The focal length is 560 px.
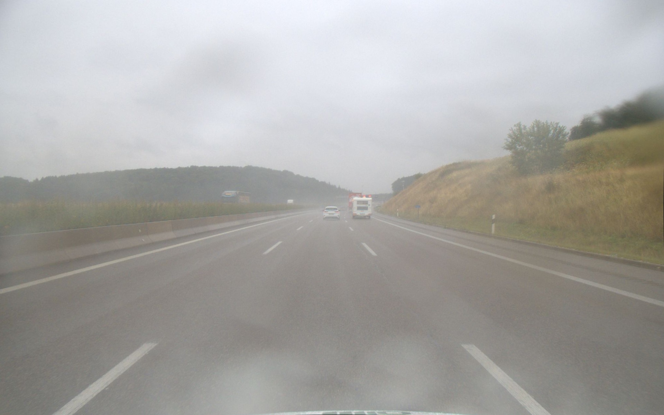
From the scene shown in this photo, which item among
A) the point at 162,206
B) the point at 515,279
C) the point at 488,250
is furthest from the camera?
the point at 162,206

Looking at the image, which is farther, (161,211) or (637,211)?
(161,211)

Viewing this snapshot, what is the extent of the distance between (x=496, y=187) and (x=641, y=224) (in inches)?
1215

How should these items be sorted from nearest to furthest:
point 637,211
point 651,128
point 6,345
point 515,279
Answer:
point 6,345, point 515,279, point 637,211, point 651,128

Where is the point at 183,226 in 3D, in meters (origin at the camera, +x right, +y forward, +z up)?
(-7.37, 26.67, -1.03)

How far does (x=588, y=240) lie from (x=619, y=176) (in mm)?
8365

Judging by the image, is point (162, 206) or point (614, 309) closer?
point (614, 309)

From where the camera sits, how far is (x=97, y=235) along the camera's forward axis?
16.9 metres

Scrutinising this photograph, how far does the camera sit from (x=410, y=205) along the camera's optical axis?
62.5 meters

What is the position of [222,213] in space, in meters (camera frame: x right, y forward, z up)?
(-8.12, 39.49, -0.65)

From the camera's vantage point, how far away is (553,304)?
28.7 feet

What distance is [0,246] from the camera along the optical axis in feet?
38.7

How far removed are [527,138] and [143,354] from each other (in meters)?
52.1

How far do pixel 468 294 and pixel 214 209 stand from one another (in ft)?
94.2

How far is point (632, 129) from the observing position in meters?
53.2

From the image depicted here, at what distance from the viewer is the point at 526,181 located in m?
45.2

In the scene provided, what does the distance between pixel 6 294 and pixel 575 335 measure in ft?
29.8

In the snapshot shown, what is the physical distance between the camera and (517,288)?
1057 cm

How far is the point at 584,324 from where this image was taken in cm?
726

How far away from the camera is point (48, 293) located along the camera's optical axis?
9.66m

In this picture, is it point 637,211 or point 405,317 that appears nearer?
point 405,317

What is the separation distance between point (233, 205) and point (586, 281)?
34349 mm

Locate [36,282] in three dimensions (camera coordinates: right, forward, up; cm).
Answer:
(-584, 1084, -146)
